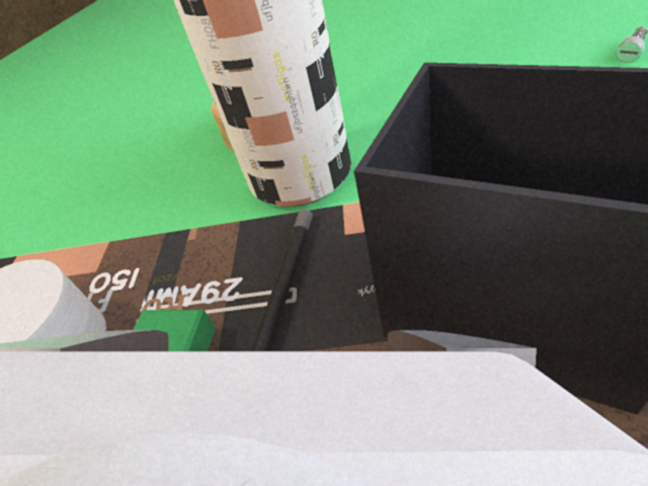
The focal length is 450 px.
11cm — is the can at pixel column 273, row 93 closer than that to the camera? Yes or no?

No

Along the viewing direction, how far away is the cylinder at pixel column 43, row 304? Tell me briefly.

About 19.4cm.

Distance from camera: which is greater, the spot at pixel column 253, row 34 or the bin at pixel column 518, row 237? Tell me briefly.

I'd go with the spot at pixel column 253, row 34.

